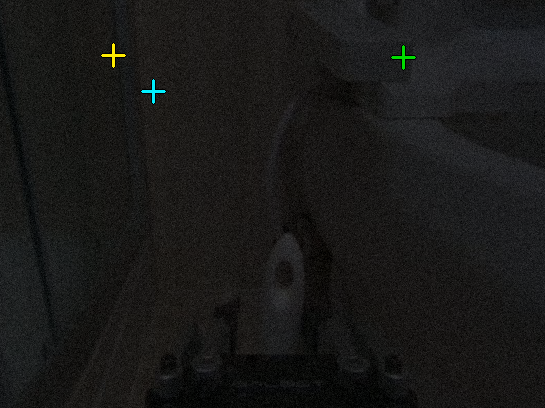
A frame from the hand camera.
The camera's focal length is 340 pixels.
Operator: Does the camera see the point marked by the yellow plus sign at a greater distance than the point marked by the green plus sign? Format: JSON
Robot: {"answer": true}
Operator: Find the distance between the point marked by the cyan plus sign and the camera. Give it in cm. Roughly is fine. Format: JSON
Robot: {"answer_cm": 66}
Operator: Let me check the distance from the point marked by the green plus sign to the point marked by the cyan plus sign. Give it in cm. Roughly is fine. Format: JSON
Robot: {"answer_cm": 53}
